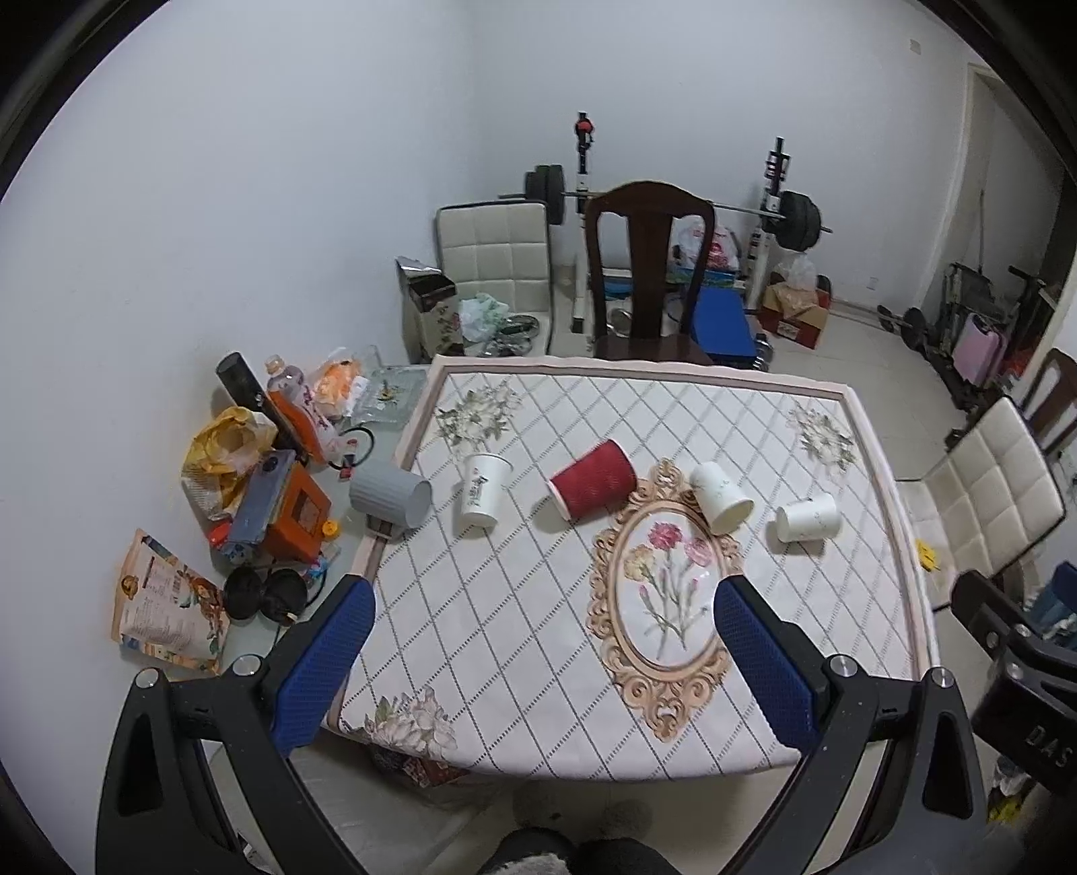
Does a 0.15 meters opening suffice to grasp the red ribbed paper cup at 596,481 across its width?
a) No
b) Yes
b
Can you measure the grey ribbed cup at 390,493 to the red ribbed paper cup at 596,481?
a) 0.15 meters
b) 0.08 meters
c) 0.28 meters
c
